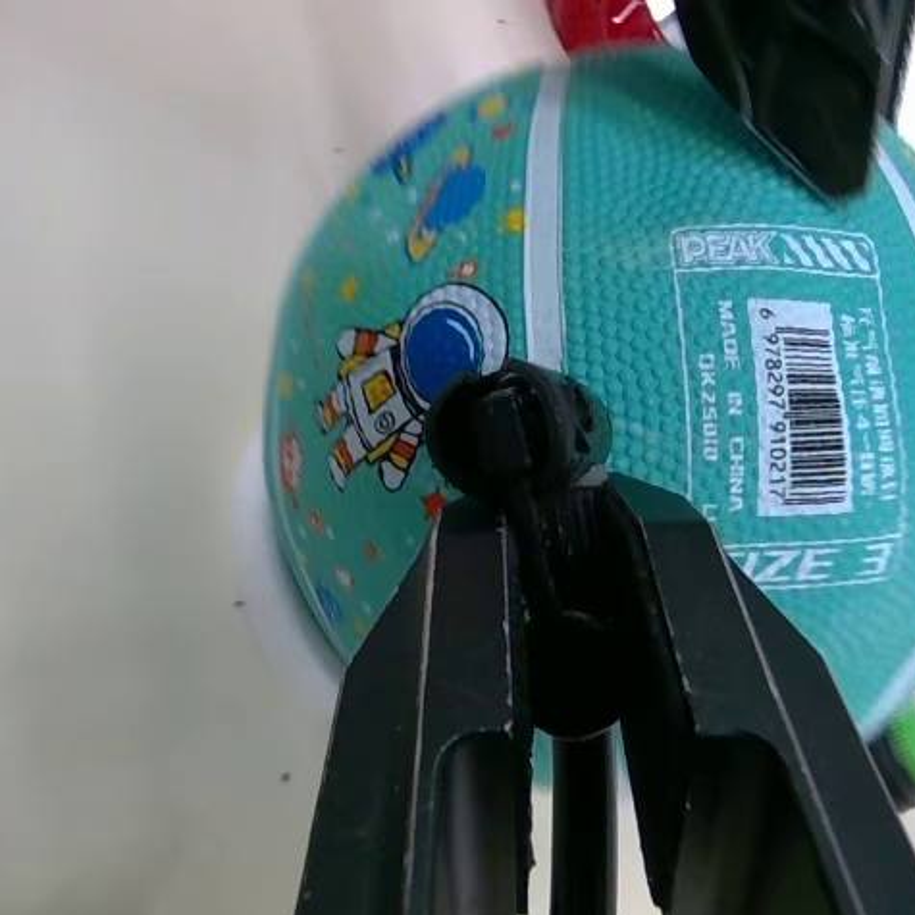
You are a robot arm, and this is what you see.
### Please report the distance between the lens and the paper-like barcode label at (800, 403). Measure in cm. Leave out the unit.
11

### Next: overall length of the paper-like barcode label at (800, 403). Measure in cm. Leave out the unit.
3

